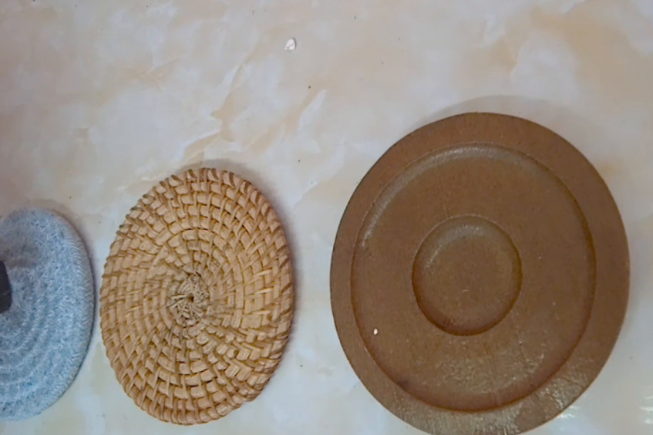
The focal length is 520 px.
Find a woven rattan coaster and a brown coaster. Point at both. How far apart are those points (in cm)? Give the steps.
Woven rattan coaster: pixel (199, 281), depth ≈ 23.3 cm
Brown coaster: pixel (482, 245), depth ≈ 18.7 cm
Offset across the image ≈ 12.1 cm
Depth offset = 23.3 - 18.7 = 4.6 cm
Distance = √(offset across the image² + depth offset²) = √(12.1² + 4.6²) = 12.9 cm
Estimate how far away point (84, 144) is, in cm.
27.5
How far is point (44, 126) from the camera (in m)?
0.29
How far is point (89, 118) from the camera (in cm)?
27.6
